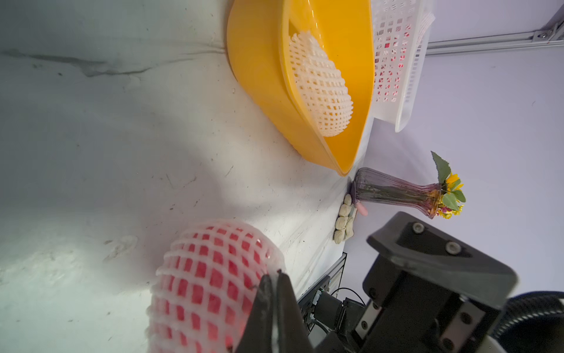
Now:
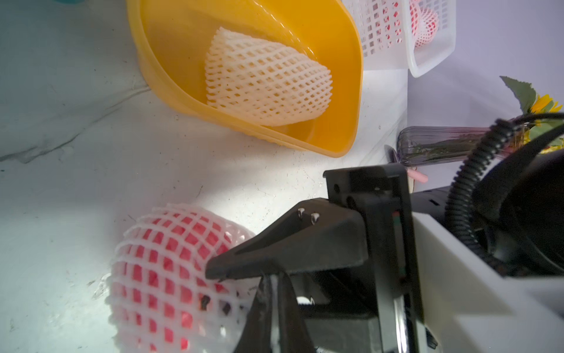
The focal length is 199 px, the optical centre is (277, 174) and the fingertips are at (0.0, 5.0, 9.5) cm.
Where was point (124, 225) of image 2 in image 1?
[160, 185]
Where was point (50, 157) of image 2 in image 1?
[115, 80]
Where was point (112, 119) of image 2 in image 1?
[184, 67]
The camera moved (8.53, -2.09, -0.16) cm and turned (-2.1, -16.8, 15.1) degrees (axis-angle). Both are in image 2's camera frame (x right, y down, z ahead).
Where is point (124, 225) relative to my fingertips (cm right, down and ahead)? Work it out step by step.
Same point in image 1: (160, 185)
Lens distortion: small
With the camera's turn undone = (160, 185) rotated by (2.1, 16.8, -15.1) degrees = (233, 196)
Shift in x = 233 - 124 = 109 px
Pixels from centre = 233 - 277 = -44 px
Depth = (focal length * move right - pixels from centre * move ahead) / shift = (199 * 8.53 - (-44) * (-0.16)) / 109 = (1697.47 - 7.04) / 109 = 1690.43 / 109 = 15.5 cm
Right of the camera ≈ -11.9 cm
Down from the camera ≈ 3.8 cm
From the fingertips = (right, down, depth) - fingertips = (-11.9, 3.8, 15.5) - (0.0, 5.0, 9.5) = (-11.9, -1.2, 6.0) cm
Would closing now pinch that exact spot? no
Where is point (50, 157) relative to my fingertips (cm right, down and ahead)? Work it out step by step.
Same point in image 1: (115, 80)
Lens distortion: small
With the camera's turn undone = (115, 80) rotated by (2.1, 16.8, -15.1) degrees = (178, 120)
Shift in x = 178 - 50 = 128 px
Pixels from centre = 178 - 277 = -99 px
Depth = (focal length * move right - pixels from centre * move ahead) / shift = (199 * 8.53 - (-99) * (-0.16)) / 128 = (1697.47 - 15.84) / 128 = 1681.63 / 128 = 13.1 cm
Right of the camera ≈ -15.1 cm
Down from the camera ≈ -1.0 cm
From the fingertips = (right, down, depth) - fingertips = (-15.1, -1.0, 13.1) - (0.0, 5.0, 9.5) = (-15.1, -6.0, 3.6) cm
Would closing now pinch that exact spot? no
